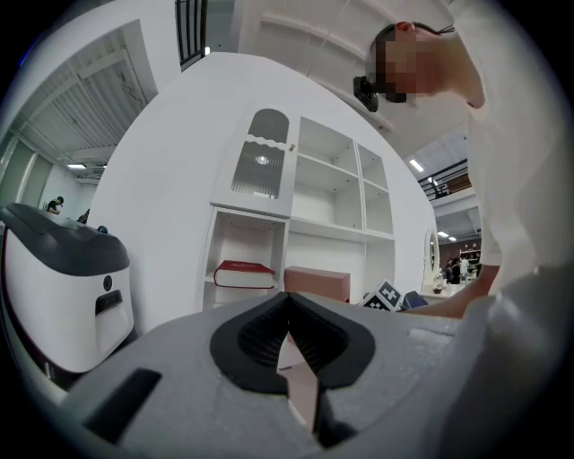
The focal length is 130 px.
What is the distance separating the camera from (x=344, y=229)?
0.602 meters

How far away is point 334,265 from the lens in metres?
0.829

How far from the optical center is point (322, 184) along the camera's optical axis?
0.823 meters

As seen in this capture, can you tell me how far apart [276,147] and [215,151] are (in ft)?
1.439

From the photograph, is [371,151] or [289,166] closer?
[289,166]

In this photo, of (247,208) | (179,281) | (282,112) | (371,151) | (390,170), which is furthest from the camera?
(390,170)

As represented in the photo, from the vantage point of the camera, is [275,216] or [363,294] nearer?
[275,216]

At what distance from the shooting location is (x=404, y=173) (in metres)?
1.451

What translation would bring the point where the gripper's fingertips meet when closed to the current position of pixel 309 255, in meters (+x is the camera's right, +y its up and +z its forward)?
(0.123, -0.126, 0.678)

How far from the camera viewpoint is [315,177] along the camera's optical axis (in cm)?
76.6

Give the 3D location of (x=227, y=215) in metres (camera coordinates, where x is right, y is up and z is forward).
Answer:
(-0.236, 0.040, 0.501)

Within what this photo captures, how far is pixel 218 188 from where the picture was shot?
44.6 cm

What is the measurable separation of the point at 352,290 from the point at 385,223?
0.505 meters

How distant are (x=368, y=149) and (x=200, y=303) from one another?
1.262 m

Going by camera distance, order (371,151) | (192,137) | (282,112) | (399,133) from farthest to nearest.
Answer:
(399,133)
(371,151)
(192,137)
(282,112)

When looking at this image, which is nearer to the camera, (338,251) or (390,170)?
(338,251)

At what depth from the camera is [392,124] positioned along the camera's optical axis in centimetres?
350.4

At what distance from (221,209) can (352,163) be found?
0.790 m

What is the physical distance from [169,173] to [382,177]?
139.4 cm

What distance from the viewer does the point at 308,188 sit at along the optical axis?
0.866 meters

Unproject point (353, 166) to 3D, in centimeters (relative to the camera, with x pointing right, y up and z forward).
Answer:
(40.9, 37.2, 75.4)

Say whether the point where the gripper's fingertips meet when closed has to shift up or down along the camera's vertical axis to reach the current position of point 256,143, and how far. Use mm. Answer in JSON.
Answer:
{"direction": "up", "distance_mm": 412}

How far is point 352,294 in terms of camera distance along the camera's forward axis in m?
0.827

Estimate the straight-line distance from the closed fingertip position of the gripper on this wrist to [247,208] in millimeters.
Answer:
403

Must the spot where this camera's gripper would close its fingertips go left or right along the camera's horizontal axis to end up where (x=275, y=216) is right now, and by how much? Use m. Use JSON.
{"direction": "left", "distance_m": 0.054}

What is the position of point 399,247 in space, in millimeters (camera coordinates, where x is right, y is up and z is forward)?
(1080, -213, 1084)

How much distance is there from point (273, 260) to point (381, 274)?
71.6cm
